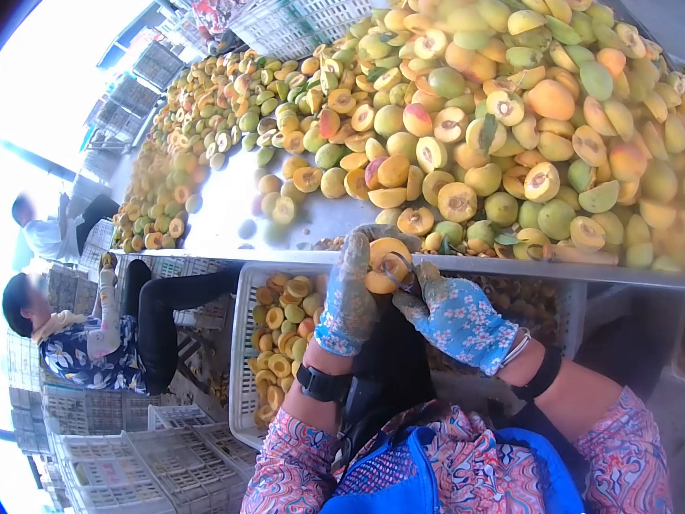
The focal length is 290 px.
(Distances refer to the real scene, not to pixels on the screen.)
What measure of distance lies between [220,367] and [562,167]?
4.436ft

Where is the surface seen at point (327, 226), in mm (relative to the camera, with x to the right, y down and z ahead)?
(-30, -59, 553)

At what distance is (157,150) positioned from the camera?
4.036 ft

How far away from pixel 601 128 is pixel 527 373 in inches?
13.21

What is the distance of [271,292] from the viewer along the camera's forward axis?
868 millimetres

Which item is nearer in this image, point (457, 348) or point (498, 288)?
point (457, 348)

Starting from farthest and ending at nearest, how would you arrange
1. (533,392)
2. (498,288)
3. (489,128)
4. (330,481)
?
(498,288) → (489,128) → (330,481) → (533,392)

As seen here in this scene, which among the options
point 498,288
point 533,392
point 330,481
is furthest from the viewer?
point 498,288

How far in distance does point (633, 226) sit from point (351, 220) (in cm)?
47.5

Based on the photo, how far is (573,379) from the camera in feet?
0.647

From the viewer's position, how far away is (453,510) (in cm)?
15.4

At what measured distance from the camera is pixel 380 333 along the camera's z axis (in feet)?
1.201

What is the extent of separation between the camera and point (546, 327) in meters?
0.537

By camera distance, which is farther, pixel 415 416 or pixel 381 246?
pixel 415 416

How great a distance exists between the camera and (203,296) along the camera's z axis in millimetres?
1085

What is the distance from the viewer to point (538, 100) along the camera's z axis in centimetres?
28.0

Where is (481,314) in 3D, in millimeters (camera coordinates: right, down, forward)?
(139, 58, 264)

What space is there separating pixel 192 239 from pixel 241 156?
295 mm

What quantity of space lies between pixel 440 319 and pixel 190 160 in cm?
95.6

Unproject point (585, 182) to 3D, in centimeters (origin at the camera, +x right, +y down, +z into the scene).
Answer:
(32.4, -11.1, 28.2)

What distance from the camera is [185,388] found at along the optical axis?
48.45 inches

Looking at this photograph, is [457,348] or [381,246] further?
[381,246]

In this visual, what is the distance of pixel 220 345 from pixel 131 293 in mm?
504
